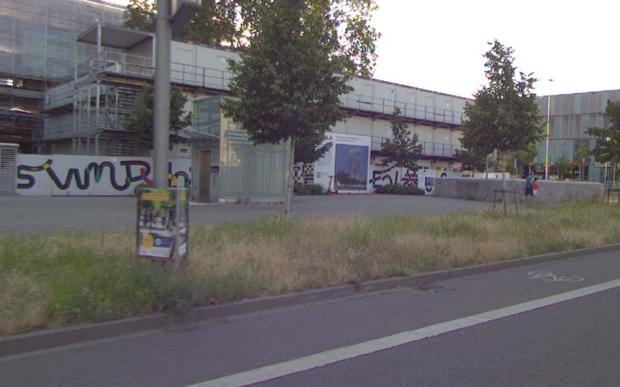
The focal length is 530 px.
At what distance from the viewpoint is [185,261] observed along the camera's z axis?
7423mm

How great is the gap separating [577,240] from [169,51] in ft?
29.9

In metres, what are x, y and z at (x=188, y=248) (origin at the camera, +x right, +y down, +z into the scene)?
(-1.68, 0.74, 7.49)

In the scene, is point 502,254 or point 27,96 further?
point 27,96

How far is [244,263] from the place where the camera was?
309 inches

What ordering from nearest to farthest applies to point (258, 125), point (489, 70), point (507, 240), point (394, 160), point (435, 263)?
point (435, 263), point (507, 240), point (258, 125), point (489, 70), point (394, 160)

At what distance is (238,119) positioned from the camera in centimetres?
1241

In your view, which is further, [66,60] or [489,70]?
[66,60]

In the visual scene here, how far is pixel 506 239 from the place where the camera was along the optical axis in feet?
36.5

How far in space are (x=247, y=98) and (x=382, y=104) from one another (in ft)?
99.9

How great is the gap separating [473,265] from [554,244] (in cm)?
323

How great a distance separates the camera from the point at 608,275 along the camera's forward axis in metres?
8.19

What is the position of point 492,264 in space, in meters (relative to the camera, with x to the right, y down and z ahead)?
(3.13, 1.17, 8.83)

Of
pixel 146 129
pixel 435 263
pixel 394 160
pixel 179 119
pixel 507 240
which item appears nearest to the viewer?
pixel 435 263

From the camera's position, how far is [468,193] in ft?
102

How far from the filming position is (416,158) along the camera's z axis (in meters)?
43.6

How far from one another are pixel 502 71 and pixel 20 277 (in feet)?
52.5

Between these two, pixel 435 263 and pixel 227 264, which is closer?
pixel 227 264

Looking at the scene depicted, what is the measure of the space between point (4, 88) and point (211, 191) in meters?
50.1

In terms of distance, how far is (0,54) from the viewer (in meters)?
58.9

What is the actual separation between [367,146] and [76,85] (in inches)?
746

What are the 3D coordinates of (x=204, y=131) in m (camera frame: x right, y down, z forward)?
(-4.43, -2.52, 22.64)

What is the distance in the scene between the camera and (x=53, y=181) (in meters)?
27.5
